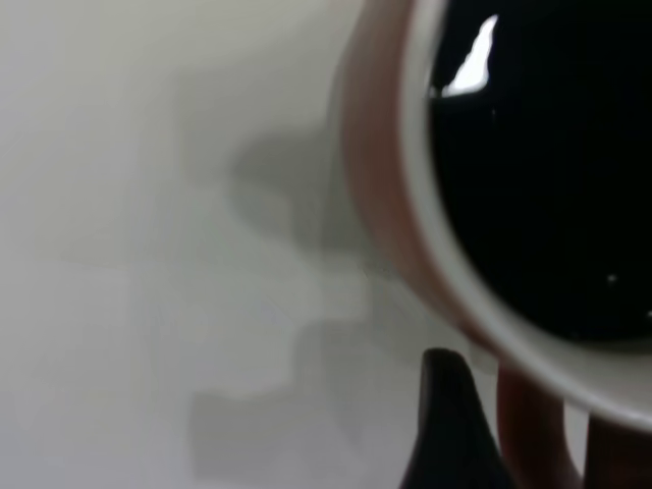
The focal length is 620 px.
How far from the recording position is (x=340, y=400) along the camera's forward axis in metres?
0.17

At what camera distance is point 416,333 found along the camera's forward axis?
0.17 m

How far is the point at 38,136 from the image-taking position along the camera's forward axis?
0.16 m

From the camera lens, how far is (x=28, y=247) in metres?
0.17

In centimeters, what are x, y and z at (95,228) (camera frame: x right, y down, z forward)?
(-6.3, -0.6, 16.6)

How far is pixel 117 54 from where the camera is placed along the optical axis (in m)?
0.16

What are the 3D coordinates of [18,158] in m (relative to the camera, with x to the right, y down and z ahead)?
(-0.081, -0.024, 0.164)

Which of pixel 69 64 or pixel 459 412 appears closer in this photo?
pixel 459 412

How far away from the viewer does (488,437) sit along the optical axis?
9.4 centimetres

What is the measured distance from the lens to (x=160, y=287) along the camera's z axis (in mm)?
168

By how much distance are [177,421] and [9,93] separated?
9.7 cm

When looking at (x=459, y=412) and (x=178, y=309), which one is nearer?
(x=459, y=412)

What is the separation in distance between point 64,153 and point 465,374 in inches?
4.57

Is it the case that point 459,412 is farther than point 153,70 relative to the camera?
No

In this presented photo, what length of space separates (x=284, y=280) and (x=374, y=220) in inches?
1.14

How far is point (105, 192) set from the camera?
6.45 inches

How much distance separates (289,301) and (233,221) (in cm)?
2.6

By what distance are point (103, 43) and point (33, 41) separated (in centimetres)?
1.8

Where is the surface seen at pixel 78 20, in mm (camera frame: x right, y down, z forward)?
(-63, -58, 157)

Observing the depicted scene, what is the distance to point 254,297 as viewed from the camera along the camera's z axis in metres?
0.17

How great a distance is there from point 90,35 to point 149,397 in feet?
0.32
